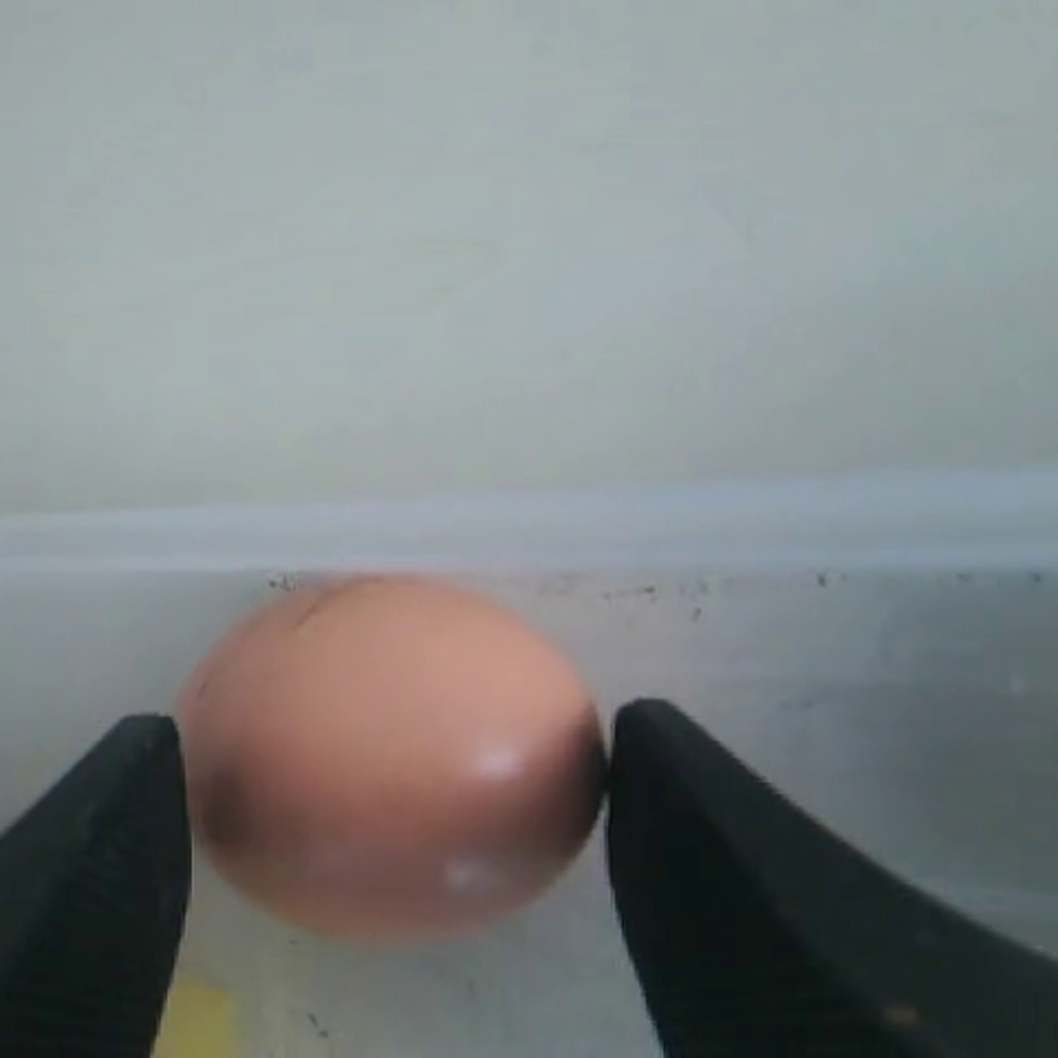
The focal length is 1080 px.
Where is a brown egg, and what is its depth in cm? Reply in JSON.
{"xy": [395, 748], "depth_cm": 11.2}
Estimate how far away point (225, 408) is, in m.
0.19
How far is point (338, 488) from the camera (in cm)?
17.7
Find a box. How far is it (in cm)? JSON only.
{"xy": [876, 638], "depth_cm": 13.8}
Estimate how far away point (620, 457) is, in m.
0.15
